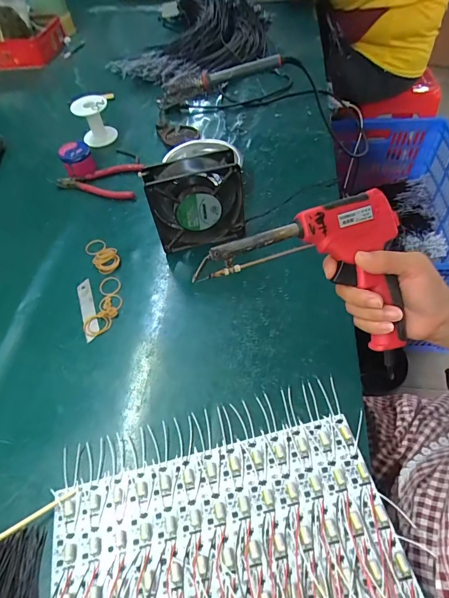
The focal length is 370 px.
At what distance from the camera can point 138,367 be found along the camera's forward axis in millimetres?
431

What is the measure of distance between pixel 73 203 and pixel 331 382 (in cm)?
48.2

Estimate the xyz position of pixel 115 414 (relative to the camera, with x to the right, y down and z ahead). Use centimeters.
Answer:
(-11.6, 12.4, 39.7)

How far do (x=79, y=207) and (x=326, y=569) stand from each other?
0.569 m

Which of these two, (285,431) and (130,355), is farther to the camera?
(130,355)

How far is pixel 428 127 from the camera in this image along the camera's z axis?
113.4cm

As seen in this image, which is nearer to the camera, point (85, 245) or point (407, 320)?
point (407, 320)

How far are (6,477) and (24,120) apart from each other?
3.322 ft

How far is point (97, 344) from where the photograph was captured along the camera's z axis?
45.2 centimetres

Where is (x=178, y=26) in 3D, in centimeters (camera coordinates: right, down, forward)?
(-12.6, -75.1, 102.1)

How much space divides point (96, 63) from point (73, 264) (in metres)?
0.824

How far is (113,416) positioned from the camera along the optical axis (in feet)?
1.300

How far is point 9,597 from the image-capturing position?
1.014ft

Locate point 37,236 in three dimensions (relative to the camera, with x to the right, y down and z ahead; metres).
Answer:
(-0.284, -0.095, 0.562)

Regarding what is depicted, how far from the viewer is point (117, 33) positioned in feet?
3.334

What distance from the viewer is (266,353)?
1.396ft

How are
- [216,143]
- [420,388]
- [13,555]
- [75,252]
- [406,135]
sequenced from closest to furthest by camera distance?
[13,555], [75,252], [216,143], [420,388], [406,135]

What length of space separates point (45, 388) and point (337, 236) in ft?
1.163

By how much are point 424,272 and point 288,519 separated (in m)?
0.249

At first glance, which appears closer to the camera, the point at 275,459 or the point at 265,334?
the point at 275,459

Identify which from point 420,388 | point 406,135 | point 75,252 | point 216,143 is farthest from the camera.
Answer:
point 406,135

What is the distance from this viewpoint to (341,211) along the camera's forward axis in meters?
0.334

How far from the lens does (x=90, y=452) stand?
14.80 inches
